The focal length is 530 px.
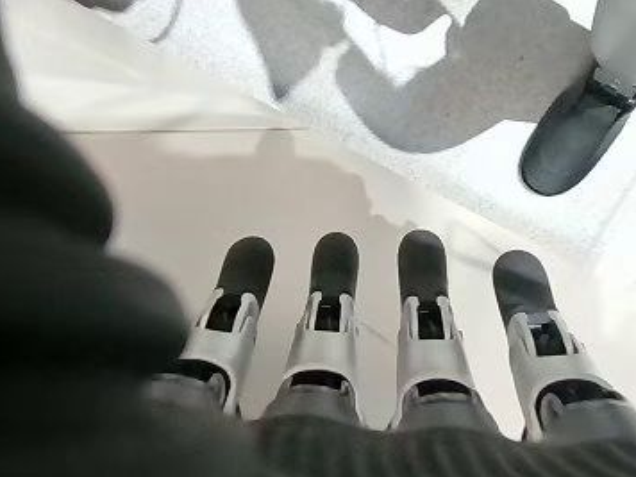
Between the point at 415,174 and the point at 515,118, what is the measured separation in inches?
4.31

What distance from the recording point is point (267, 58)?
56.5 centimetres

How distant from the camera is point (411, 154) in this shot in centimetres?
54.7

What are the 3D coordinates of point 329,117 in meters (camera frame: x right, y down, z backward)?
(0.012, -0.127, -0.560)

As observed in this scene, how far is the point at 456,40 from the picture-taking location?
0.521 meters

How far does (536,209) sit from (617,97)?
12.2 cm

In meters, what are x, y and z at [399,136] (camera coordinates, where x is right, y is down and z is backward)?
(0.084, -0.104, -0.548)

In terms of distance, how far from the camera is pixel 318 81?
1.826 feet

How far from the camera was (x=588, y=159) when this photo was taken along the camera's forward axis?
0.491 m

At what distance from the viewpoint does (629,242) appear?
20.15 inches

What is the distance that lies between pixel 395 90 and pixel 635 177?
0.806ft

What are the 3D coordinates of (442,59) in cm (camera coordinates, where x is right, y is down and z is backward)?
(12.2, -17.5, -52.7)

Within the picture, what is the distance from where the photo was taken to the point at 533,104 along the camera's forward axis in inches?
20.26

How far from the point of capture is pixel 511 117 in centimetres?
52.0

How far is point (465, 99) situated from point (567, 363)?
479mm

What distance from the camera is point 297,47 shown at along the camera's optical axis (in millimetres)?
556
